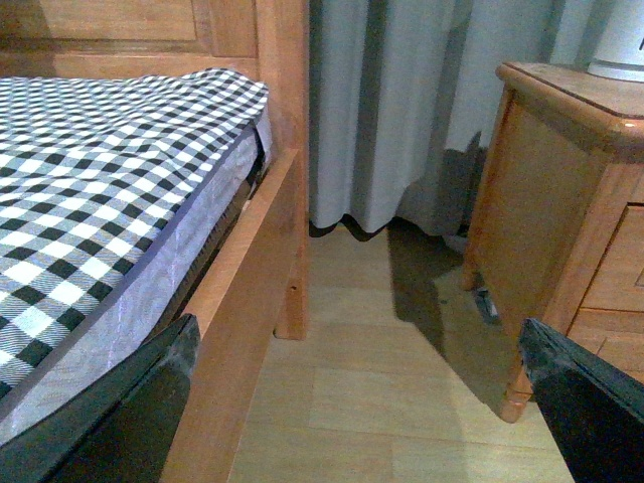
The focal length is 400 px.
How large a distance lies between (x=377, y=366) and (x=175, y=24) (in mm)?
639

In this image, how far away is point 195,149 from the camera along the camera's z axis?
329 mm

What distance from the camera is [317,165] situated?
99.1cm

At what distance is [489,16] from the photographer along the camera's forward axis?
0.804 m

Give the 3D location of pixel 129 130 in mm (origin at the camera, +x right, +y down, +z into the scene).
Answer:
(-163, -99, 338)

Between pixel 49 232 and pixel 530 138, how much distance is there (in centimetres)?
64.0

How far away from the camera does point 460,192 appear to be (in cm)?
102.0

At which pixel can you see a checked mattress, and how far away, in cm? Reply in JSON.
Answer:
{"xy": [100, 191], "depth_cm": 24.6}

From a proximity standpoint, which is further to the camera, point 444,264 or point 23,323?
point 444,264

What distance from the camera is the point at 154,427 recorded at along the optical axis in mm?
81

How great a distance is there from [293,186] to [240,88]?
5.24 inches

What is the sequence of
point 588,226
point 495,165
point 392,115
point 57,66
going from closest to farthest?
point 588,226
point 57,66
point 495,165
point 392,115

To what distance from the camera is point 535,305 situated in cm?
56.8

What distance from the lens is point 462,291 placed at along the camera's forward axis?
93.7 cm

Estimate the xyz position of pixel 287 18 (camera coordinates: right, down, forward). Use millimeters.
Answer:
(-43, -285, 497)

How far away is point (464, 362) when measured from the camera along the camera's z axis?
75.4 cm

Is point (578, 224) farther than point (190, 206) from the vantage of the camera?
Yes

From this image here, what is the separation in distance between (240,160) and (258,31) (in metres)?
0.218
